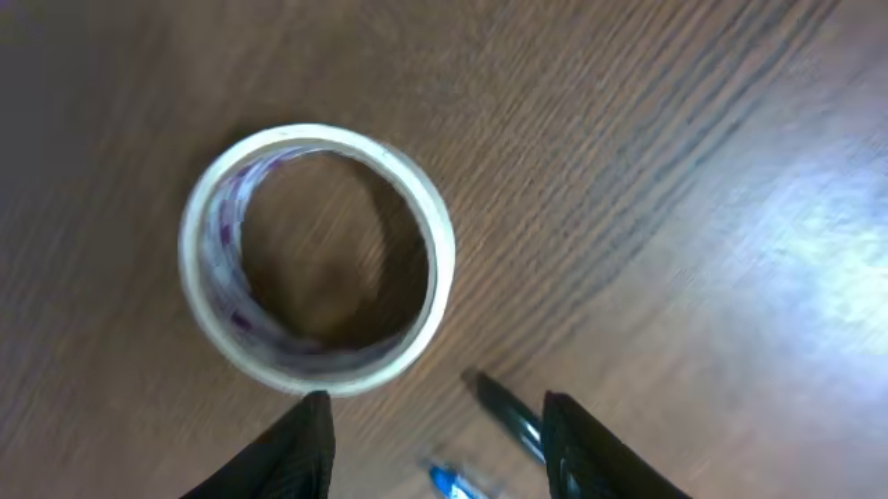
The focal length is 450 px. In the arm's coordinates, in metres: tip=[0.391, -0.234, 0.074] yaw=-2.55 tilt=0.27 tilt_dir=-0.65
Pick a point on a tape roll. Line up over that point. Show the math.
Tape roll: at (282, 359)
Spot straight below the gripper: (459, 306)
Error right in the picture ≈ -0.062 m
Error up in the picture ≈ -0.016 m
Picture right, in the arm's axes = (cos(yaw), sin(yaw)) = (cos(-2.55), sin(-2.55)) = (-0.830, -0.558)
Picture up, in the arm's axes = (-sin(yaw), cos(yaw)) = (0.558, -0.830)
Move = error right * picture right + error up * picture up = -0.062 * (-0.830, -0.558) + (-0.016) * (0.558, -0.830) = (0.043, 0.048) m
Goal = tip + move = (0.391, -0.234) + (0.043, 0.048) = (0.434, -0.186) m
Distance to move = sqrt(0.043^2 + 0.048^2) = 0.064 m
Lined up before the move (within 0.02 m)? 0.064 >= 0.02, so no
